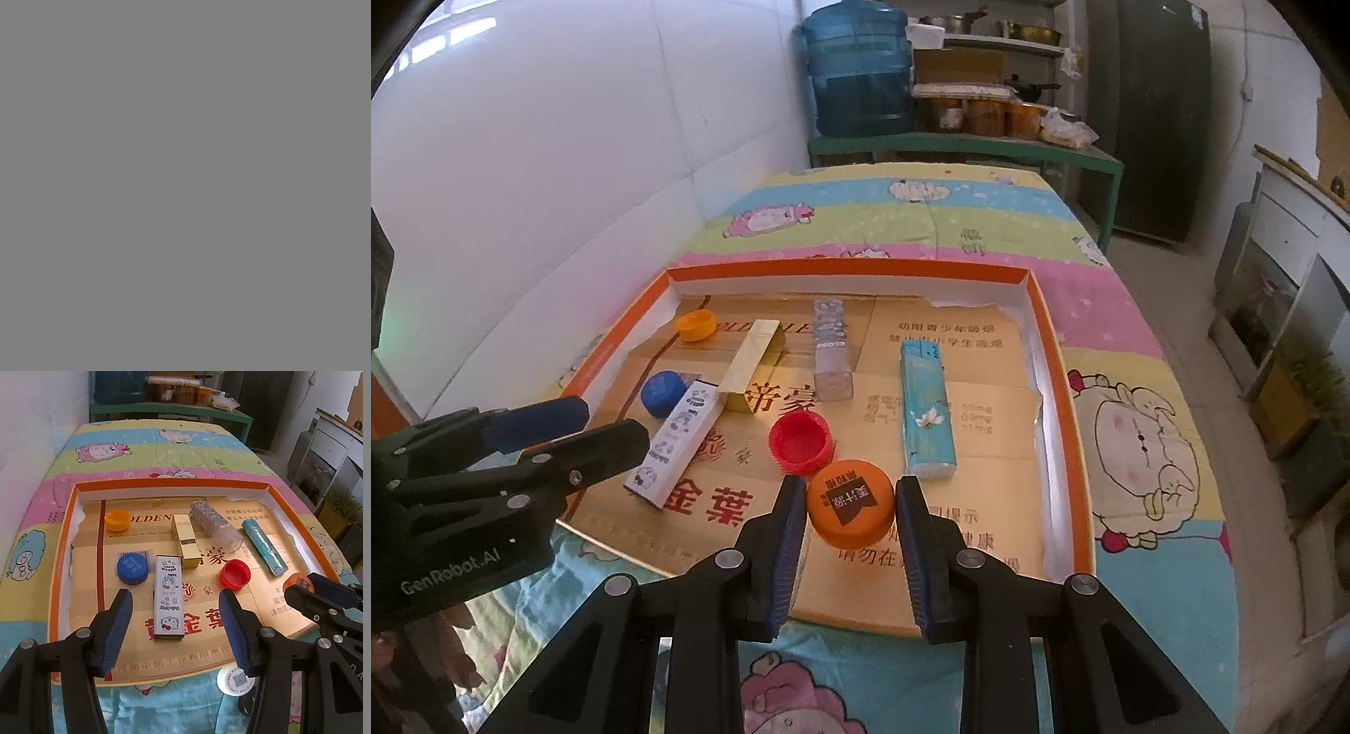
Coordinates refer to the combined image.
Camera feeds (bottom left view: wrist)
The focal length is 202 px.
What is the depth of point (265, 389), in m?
1.441
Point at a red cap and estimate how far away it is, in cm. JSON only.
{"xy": [235, 573], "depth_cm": 20.1}
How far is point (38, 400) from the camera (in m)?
0.233
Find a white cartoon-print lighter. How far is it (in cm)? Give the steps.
Location: (169, 597)
Edge pixels: (154, 597), (182, 596)
Size in pixels = √((182 − 154)² + (597 − 596)²) = 28 px
Actual size ≈ 2.5 cm
Depth = focal length × actual size / size in pixels = 202 × 2.5 / 28 = 18.0 cm
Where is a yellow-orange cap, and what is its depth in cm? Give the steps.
Location: (117, 520)
Edge pixels: (104, 520), (131, 520)
Size in pixels = 131 − 104 = 27 px
Actual size ≈ 3.1 cm
Depth = focal length × actual size / size in pixels = 202 × 3.1 / 27 = 23.2 cm
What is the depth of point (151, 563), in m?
0.200
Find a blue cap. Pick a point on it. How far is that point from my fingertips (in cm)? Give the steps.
Where the fingertips would meet: pixel (176, 593), depth ≈ 13.1 cm
Blue cap: pixel (132, 568), depth ≈ 17.9 cm
Ahead = object depth − fingertip depth = 17.9 − 13.1 = 4.8 cm
Right of the fingertips ≈ -4.0 cm
Down from the fingertips ≈ -0.9 cm
Distance = √(ahead² + right² + down²) = √(4.8² + (-4.0)² + (-0.9)²) = 6.3 cm
